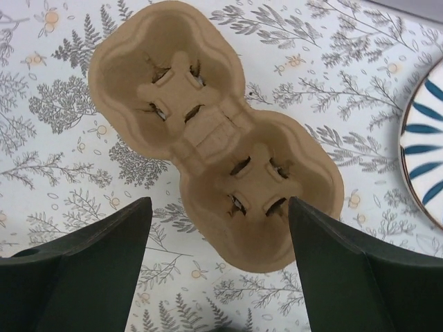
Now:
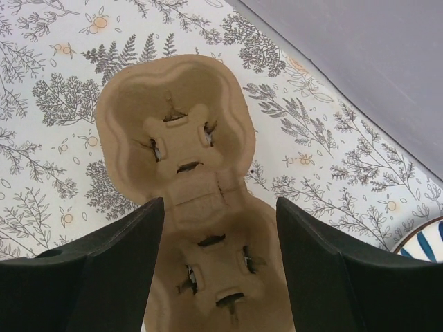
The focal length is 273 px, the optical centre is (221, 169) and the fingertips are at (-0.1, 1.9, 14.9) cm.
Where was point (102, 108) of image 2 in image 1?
[96, 94]
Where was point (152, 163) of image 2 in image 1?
[161, 123]
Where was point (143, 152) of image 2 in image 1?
[148, 116]
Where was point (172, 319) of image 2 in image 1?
[234, 237]
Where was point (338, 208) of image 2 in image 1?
[342, 92]
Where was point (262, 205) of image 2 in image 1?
[269, 113]
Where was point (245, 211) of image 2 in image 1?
[257, 126]
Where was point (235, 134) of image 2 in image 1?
[219, 62]
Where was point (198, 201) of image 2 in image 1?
[213, 134]
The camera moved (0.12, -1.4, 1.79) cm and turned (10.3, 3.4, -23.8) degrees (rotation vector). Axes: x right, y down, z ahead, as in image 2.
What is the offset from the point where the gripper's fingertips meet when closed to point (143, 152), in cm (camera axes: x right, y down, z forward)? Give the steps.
Match in image 1: (148, 116)
Lens distortion: small
Corrected for the turn = (148, 116) rotated by (-10.3, -3.4, 23.8) degrees = (151, 136)
Parallax in y = 136 − 152 = -16 px
Pixels from centre = 136 − 169 = -33 px
Depth = (focal length × move down − pixels from centre × move ahead) ÷ parallax = (273 × (-1.4) − (-33) × 1.79) ÷ (-16) = (-382.2 − (-59.07)) ÷ (-16) = -323.13 ÷ (-16) = 20.2 cm
Right of the camera = (x − centre x) × depth ÷ focal length = (143 − 221) × 20.2 ÷ 273 = -5.8 cm
Down from the camera = (y − centre y) × depth ÷ focal length = (152 − 169) × 20.2 ÷ 273 = -1.3 cm
From the fingertips = (right, down, depth) − fingertips = (-5.8, -1.3, 20.2) − (-0.1, 1.9, 14.9) = (-5.7, -3.2, 5.3) cm
Between the fingers? no
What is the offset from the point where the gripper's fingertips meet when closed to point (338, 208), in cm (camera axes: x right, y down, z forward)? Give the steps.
Match in image 1: (342, 92)
Lens distortion: small
Corrected for the turn = (342, 92) rotated by (-10.3, -3.4, 23.8) degrees = (332, 192)
Parallax in y = 192 − 208 = -16 px
Pixels from centre = 192 − 169 = 23 px
Depth = (focal length × move down − pixels from centre × move ahead) ÷ parallax = (273 × (-1.4) − 23 × 1.79) ÷ (-16) = (-382.2 − 41.17) ÷ (-16) = -423.37 ÷ (-16) = 26.5 cm
Right of the camera = (x − centre x) × depth ÷ focal length = (338 − 221) × 26.5 ÷ 273 = 11.4 cm
Down from the camera = (y − centre y) × depth ÷ focal length = (208 − 169) × 26.5 ÷ 273 = 3.8 cm
From the fingertips = (right, down, depth) − fingertips = (11.4, 3.8, 26.5) − (-0.1, 1.9, 14.9) = (11.5, 1.9, 11.6) cm
Between the fingers? no
